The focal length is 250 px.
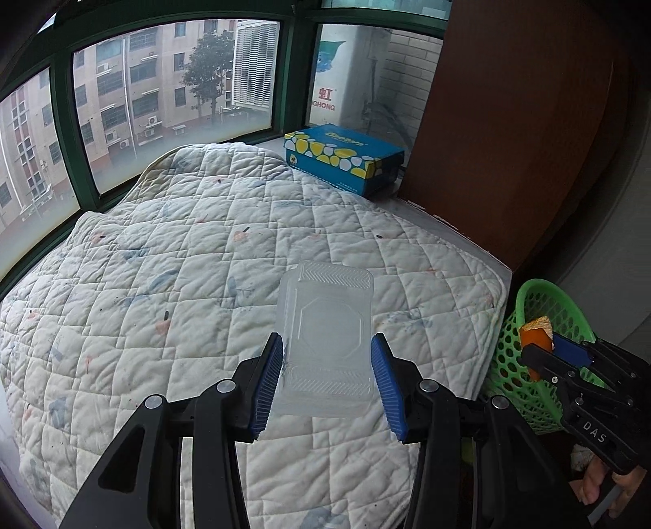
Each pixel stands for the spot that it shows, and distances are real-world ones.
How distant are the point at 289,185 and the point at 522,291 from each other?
452 millimetres

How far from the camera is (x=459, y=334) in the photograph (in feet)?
0.95

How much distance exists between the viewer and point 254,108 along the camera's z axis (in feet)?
2.00

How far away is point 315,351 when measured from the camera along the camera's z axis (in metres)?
0.12

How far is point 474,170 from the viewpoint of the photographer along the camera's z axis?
361 millimetres

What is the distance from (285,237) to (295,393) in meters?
0.28

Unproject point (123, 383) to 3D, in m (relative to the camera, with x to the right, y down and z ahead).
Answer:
(-0.229, 0.120, 0.195)

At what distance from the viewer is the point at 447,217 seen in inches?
17.79

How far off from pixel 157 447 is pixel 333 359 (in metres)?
0.09

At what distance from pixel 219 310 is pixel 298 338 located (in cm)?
19.2

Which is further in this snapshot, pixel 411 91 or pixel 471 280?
pixel 411 91

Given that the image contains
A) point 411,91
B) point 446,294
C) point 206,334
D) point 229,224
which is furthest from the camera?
point 411,91

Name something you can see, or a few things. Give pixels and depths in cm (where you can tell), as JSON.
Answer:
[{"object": "clear tray", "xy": [325, 325]}, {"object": "bed", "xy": [162, 285], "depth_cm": 29.0}]

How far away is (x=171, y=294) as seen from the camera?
0.28 m

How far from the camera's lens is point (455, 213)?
43.6 cm

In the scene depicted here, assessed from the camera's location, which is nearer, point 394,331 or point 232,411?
point 232,411

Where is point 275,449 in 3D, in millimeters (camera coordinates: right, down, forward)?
(-46, 160, 190)

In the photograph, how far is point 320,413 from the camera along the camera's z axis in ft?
0.41
